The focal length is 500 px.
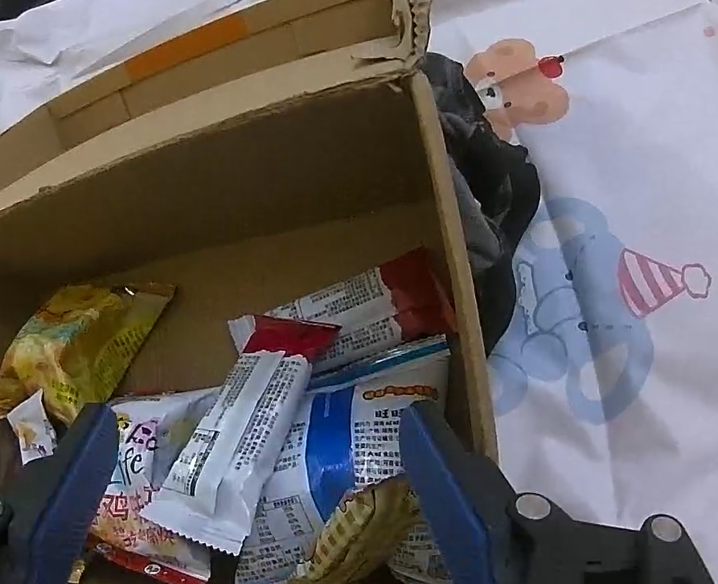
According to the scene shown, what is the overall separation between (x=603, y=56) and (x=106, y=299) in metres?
0.353

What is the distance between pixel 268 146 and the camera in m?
0.176

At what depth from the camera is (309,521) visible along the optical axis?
0.550 ft

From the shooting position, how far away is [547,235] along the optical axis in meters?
0.261

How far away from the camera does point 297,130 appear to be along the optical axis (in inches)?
6.58

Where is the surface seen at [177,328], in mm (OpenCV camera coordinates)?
(-99, 21, 259)

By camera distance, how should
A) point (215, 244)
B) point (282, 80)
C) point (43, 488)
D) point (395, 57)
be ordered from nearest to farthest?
point (43, 488) → point (395, 57) → point (282, 80) → point (215, 244)

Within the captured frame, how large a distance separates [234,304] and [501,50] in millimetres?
266

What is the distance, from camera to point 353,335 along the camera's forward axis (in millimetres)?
220

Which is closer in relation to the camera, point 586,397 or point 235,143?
point 235,143

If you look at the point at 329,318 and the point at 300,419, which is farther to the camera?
the point at 329,318

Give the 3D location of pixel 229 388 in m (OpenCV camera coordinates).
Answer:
(-0.052, 0.039, 0.193)

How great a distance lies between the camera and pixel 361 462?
170mm

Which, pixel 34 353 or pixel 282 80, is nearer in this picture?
pixel 282 80

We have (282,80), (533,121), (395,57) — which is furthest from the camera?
(533,121)

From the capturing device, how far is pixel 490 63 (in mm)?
327

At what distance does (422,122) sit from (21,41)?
23.17 inches

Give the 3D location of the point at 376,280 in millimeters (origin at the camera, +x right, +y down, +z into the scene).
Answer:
(8, -5, 224)

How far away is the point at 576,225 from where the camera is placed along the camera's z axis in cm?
25.3

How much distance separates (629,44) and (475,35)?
0.407 ft

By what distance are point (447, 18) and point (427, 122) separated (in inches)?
11.45

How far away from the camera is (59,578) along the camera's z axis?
0.205 ft

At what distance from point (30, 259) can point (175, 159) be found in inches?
5.39
